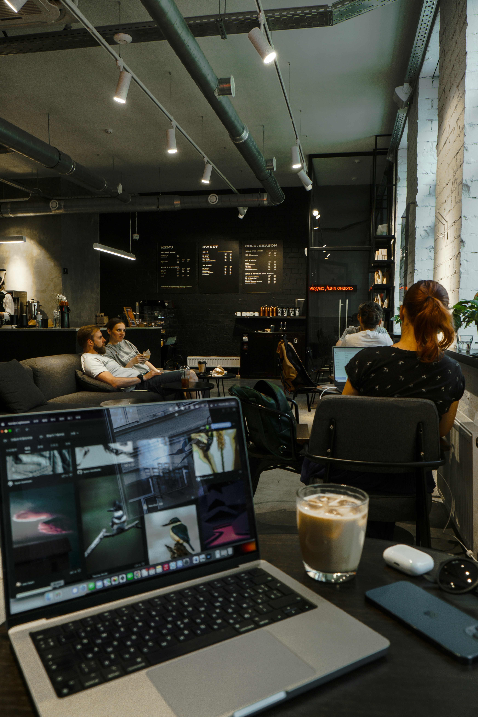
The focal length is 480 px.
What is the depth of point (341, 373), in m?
3.742
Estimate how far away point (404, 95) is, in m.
5.395
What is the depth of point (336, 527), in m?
0.686
